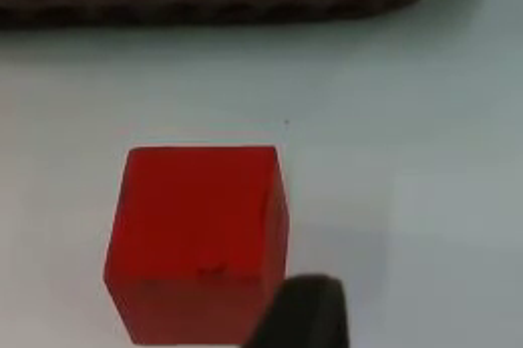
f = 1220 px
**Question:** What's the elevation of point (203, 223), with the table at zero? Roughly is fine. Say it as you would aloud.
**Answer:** forty-seven millimetres

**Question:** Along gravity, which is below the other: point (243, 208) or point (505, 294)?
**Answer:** point (505, 294)

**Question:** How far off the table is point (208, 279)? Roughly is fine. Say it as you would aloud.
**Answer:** forty-four millimetres

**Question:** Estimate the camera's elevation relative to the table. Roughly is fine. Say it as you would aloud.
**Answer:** three hundred eighty-two millimetres

